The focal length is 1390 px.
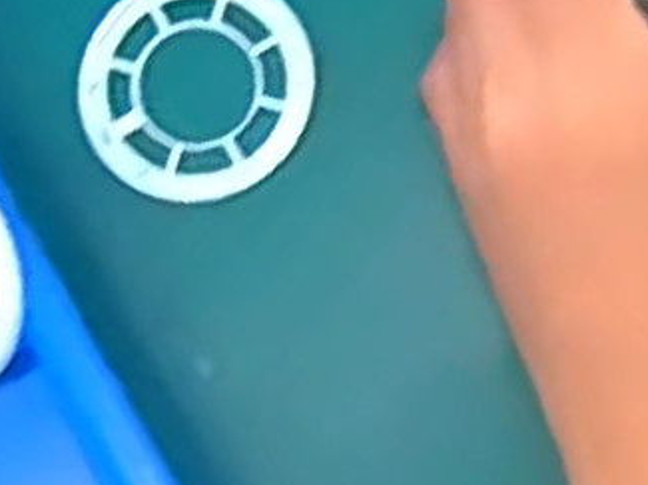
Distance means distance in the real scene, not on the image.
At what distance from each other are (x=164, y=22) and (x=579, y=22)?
120 mm

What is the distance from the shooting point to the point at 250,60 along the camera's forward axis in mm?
348

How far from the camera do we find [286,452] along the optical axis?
1.114 feet

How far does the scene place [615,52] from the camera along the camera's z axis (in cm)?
27.5

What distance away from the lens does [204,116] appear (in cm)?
34.8

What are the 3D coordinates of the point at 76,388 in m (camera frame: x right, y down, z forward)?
(-0.056, 0.033, 0.323)

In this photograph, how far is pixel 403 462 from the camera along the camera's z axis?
339mm

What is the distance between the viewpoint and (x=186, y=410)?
1.113ft

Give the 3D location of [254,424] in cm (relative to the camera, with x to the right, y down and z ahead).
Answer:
(-1.7, 4.4, 34.0)

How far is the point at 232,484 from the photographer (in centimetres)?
33.8

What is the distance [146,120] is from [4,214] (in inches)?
1.81

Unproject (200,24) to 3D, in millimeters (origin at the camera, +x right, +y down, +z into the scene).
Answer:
(-31, -55, 351)

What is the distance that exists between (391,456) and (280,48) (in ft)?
0.341

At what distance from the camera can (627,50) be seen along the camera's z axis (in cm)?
27.4

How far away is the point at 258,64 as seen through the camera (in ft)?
1.140
